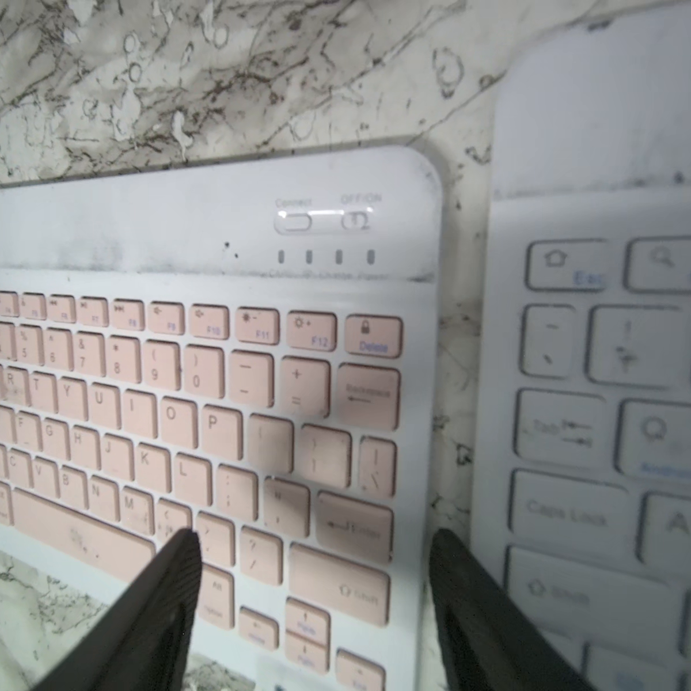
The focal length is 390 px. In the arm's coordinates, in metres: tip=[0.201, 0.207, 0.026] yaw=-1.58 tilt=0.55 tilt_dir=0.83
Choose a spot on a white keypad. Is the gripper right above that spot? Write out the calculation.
White keypad: pixel (637, 353)
Spot straight below the gripper: (342, 523)
Error right in the image ≈ 0.063 m
Error up in the image ≈ 0.050 m
Image right, in the arm's axes = (cos(yaw), sin(yaw)) = (cos(-1.58), sin(-1.58)) = (-0.009, -1.000)
Image up, in the arm's axes = (-sin(yaw), cos(yaw)) = (1.000, -0.009)
Move = error right · image right + error up · image up = 0.063 · (-0.009, -1.000) + 0.050 · (1.000, -0.009) = (0.049, -0.063) m
Goal = tip + move = (0.201, 0.207) + (0.049, -0.063) = (0.250, 0.144) m
Length of the move = √(0.049² + (-0.063)²) = 0.080 m
Lined up (within 0.02 m)? 0.080 ≥ 0.02, so no
